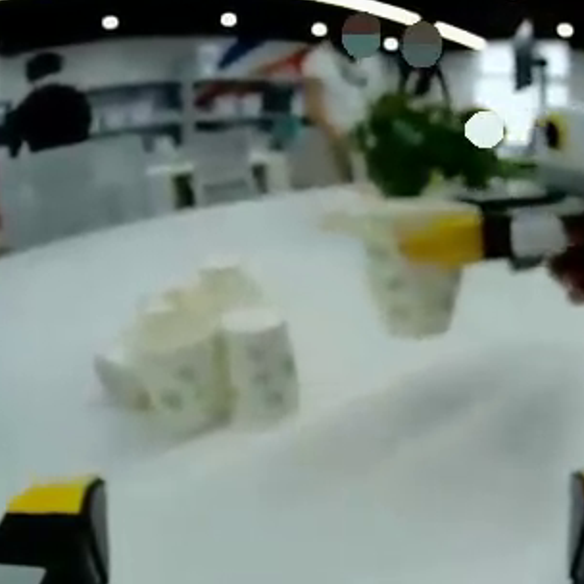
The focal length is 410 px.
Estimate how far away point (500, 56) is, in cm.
458.7
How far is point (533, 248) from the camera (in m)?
0.218
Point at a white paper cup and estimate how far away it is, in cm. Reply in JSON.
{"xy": [264, 377], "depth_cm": 29.5}
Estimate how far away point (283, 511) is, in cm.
23.4
